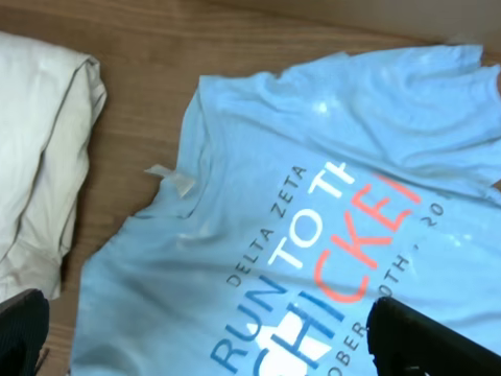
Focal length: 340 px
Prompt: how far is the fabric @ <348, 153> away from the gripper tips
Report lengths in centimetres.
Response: 31.4 cm

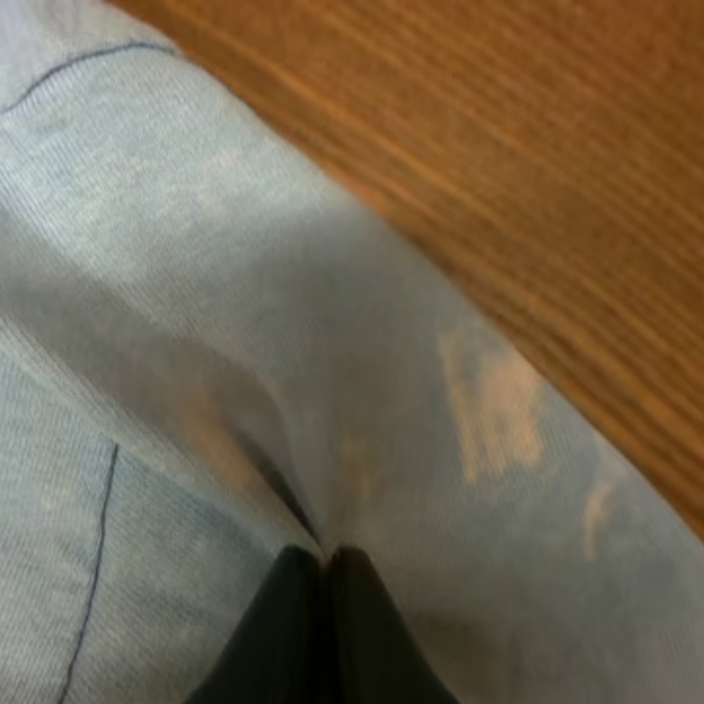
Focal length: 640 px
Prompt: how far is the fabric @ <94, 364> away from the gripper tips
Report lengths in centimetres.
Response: 4.8 cm

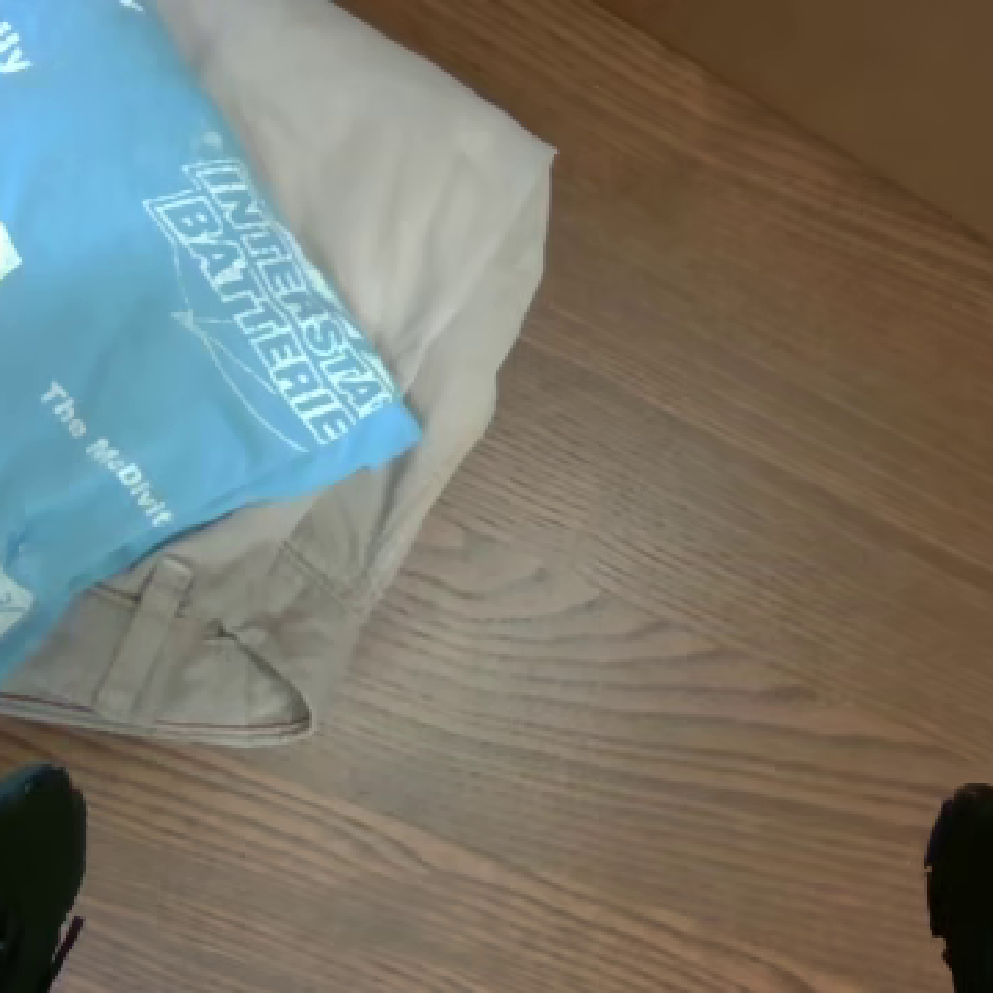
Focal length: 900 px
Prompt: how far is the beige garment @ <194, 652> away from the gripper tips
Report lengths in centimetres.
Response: 23.2 cm

